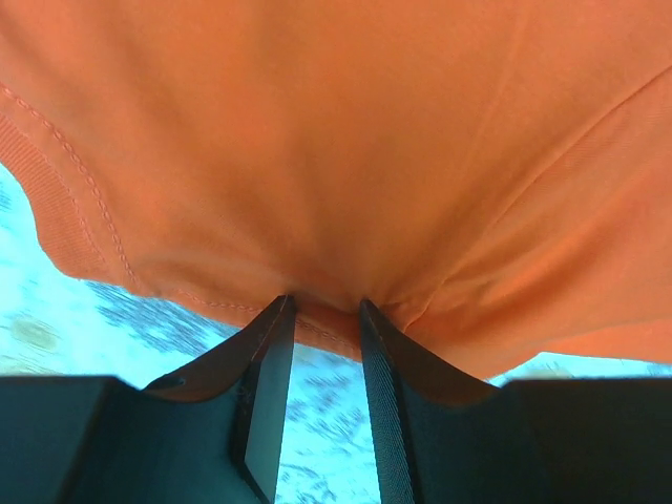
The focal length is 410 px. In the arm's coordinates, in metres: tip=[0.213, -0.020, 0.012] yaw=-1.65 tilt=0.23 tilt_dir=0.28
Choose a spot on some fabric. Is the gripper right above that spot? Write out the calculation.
Fabric: at (452, 162)
Going straight down, the gripper lands at: (324, 300)
Offset right in the picture ≈ 0.036 m
Offset up in the picture ≈ 0.057 m
Picture right, in the arm's axes = (cos(yaw), sin(yaw)) = (cos(-1.65), sin(-1.65)) = (-0.079, -0.997)
Picture up, in the arm's axes = (-sin(yaw), cos(yaw)) = (0.997, -0.079)
Move = offset right · picture right + offset up · picture up = 0.036 · (-0.079, -0.997) + 0.057 · (0.997, -0.079) = (0.054, -0.040) m
New position = tip + move = (0.213, -0.020) + (0.054, -0.040) = (0.267, -0.060) m
Length of the move = √(0.054² + (-0.040)²) = 0.067 m
Lined up (within 0.02 m)? 0.067 ≥ 0.02, so no
